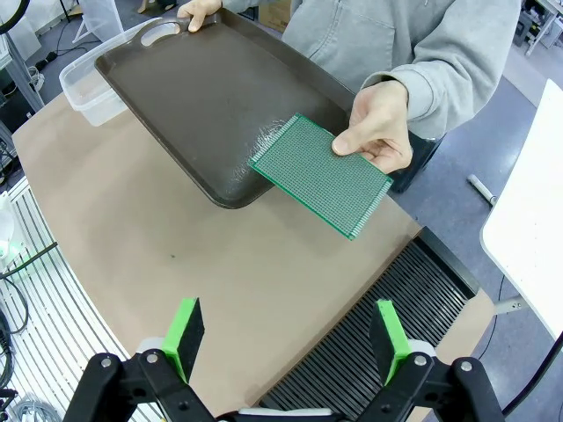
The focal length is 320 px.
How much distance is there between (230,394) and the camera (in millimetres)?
484

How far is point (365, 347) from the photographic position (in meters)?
0.516

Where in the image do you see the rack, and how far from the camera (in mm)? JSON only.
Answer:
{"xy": [352, 356], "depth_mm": 508}

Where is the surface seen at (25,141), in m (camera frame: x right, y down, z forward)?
(-0.690, -0.205, 0.634)

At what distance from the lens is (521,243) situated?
0.645 meters

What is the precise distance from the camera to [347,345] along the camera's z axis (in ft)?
1.698

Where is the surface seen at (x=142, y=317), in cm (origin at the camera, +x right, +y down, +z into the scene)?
(-25.5, 18.4, 51.9)

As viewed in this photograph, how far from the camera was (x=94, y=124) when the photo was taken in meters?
0.644

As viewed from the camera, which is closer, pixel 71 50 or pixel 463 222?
pixel 463 222

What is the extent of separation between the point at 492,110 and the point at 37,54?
385.3cm

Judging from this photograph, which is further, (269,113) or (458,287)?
(458,287)

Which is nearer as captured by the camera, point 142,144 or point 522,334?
point 142,144

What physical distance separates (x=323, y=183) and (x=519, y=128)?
2.619m

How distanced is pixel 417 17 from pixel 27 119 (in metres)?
1.953

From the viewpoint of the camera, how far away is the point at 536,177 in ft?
2.413

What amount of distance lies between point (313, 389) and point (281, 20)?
221.1 cm

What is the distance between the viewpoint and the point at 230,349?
20.26 inches

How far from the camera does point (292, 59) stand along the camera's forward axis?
1.629 feet
